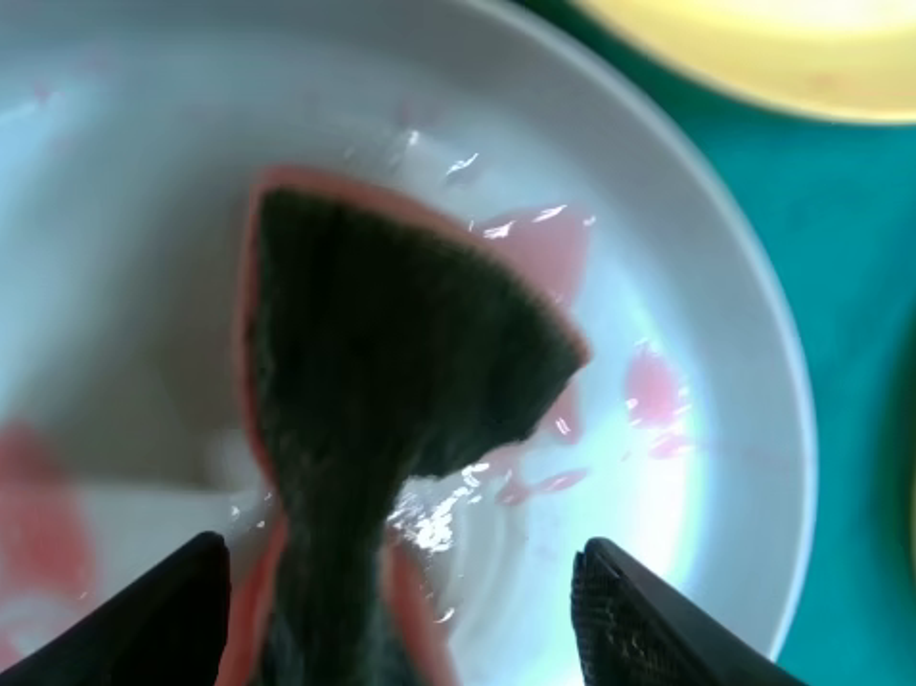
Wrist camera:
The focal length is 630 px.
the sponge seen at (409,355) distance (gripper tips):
1.5 in
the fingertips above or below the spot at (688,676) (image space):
above
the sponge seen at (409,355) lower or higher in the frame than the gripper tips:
higher
